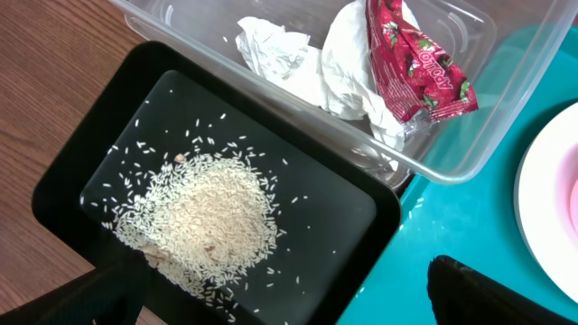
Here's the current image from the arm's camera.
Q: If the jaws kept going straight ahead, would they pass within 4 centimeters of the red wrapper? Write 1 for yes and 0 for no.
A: 0
